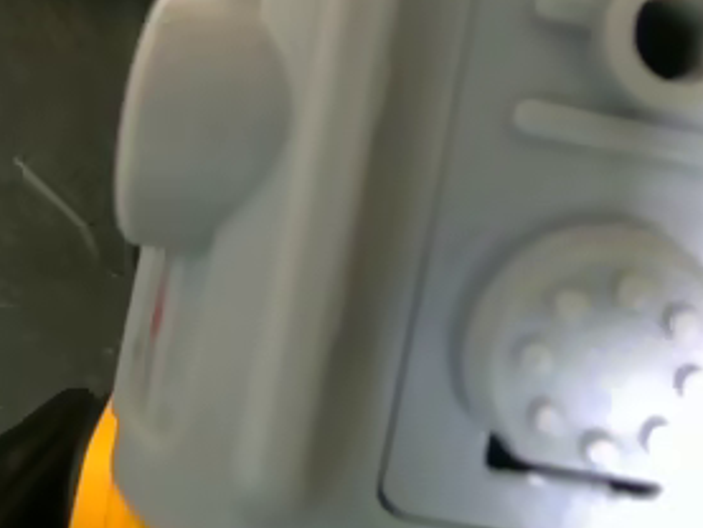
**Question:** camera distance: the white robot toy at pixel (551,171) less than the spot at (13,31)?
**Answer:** yep

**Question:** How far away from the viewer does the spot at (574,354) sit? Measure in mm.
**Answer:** 52

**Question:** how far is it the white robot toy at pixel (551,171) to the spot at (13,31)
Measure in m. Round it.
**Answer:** 0.16

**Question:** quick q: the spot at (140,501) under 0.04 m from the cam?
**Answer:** nope

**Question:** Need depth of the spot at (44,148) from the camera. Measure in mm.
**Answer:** 178

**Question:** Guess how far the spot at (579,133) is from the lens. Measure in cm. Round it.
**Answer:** 5

